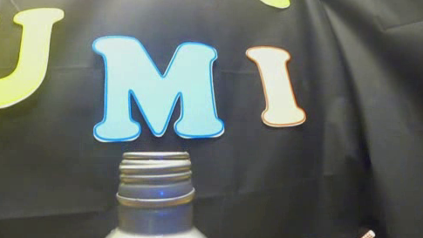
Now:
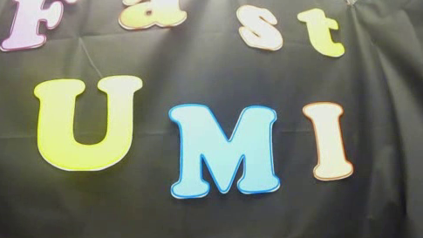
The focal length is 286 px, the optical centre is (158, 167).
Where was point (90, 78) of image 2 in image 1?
[7, 13]
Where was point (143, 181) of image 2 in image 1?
[60, 124]
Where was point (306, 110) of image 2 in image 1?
[250, 53]
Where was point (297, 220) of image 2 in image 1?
[248, 172]
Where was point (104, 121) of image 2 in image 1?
[16, 53]
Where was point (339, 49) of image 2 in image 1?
[285, 1]
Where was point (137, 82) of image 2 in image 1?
[58, 13]
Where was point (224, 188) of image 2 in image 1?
[158, 130]
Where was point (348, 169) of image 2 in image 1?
[300, 116]
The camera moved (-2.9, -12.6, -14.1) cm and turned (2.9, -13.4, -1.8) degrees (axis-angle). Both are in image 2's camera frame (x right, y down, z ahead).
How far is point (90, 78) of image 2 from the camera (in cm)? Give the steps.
Match in image 1: (7, 13)
Lens distortion: too large to triangulate
Depth by eye ≈ 78.4 cm
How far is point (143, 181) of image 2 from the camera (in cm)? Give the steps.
Match in image 1: (60, 124)
Lens distortion: too large to triangulate
Depth by eye ≈ 75.0 cm
